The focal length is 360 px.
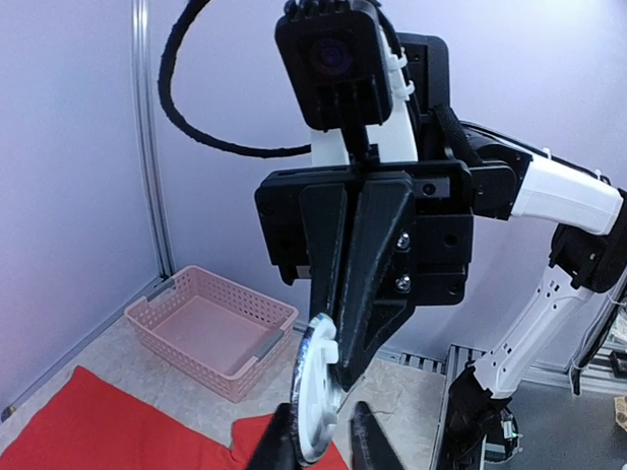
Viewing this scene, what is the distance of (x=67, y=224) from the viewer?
602 mm

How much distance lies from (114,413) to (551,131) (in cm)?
87.2

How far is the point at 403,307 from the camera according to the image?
0.490 ft

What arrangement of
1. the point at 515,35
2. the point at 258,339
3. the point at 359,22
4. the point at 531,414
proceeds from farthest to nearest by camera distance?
the point at 258,339 > the point at 531,414 > the point at 515,35 > the point at 359,22

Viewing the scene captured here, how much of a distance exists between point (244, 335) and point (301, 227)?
60.8 centimetres

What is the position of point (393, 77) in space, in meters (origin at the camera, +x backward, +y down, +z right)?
(-0.136, -0.065, 0.033)

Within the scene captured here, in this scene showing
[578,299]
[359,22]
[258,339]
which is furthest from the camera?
[258,339]

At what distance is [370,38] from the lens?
10.3 cm

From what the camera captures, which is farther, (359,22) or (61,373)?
(61,373)

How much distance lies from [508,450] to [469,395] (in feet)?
0.58

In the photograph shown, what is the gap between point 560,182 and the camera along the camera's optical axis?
0.26 meters

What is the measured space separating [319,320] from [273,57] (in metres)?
0.59

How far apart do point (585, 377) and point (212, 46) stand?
103.6 cm

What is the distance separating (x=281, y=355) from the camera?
2.228 ft

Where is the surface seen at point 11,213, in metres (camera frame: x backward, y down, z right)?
(-0.473, -0.039, -0.529)

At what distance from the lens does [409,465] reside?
0.47m

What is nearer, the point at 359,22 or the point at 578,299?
the point at 359,22

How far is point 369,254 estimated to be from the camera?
120mm

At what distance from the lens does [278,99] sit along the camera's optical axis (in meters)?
0.61

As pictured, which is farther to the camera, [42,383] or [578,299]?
[42,383]

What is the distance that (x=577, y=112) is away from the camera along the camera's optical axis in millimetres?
437

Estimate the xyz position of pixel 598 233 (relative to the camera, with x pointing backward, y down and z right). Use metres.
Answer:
(-0.297, -0.002, 0.301)

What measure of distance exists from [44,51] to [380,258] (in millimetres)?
683
